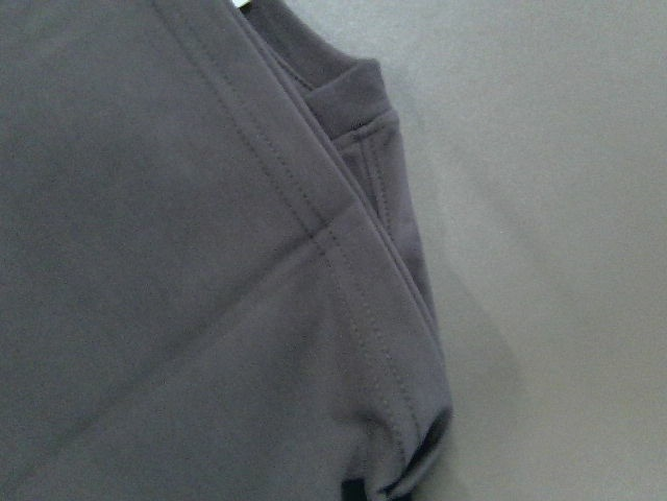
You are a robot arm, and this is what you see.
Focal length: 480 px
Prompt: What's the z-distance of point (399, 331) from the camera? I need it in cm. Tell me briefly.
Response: I'd say 16 cm.

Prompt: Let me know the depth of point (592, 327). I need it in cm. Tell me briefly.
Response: It's 16 cm away.

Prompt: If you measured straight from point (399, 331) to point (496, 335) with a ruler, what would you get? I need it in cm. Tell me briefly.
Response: My estimate is 3 cm.

